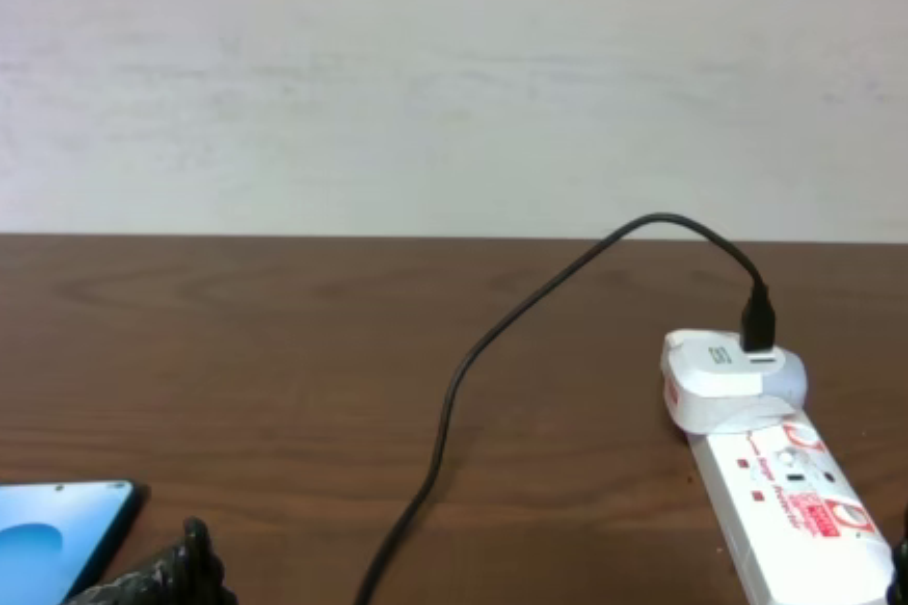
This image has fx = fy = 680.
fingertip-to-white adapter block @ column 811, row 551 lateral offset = Right: 0.111 m.
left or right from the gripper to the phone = Left.
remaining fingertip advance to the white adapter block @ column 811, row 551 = 0.149 m.
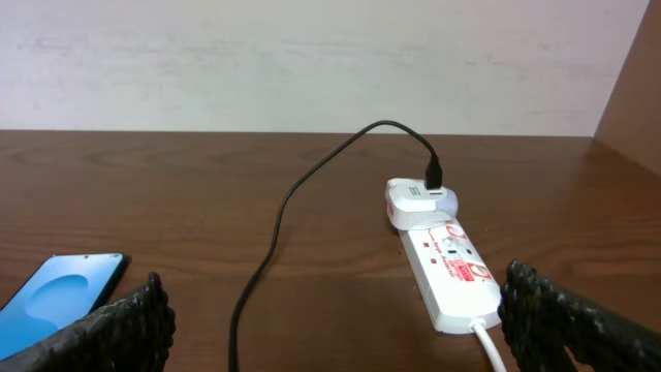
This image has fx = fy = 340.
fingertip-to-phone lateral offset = Left: 0.230 m.
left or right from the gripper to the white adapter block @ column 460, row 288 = Right.
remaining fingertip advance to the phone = 0.157 m.
